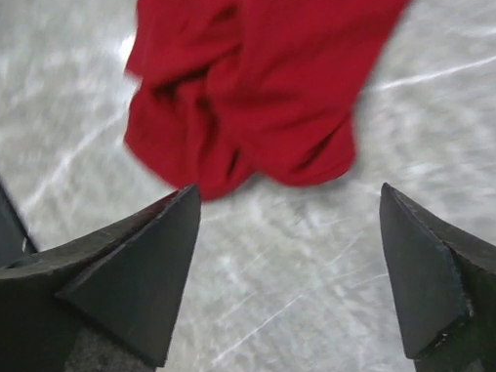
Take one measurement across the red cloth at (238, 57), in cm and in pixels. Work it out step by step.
Actual size: about 19.3 cm
Edge pixels: (129, 57), (376, 57)
Apparent size = 376 - 129 = 247 px
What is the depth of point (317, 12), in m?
0.264
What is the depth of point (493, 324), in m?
0.061
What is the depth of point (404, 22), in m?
0.302
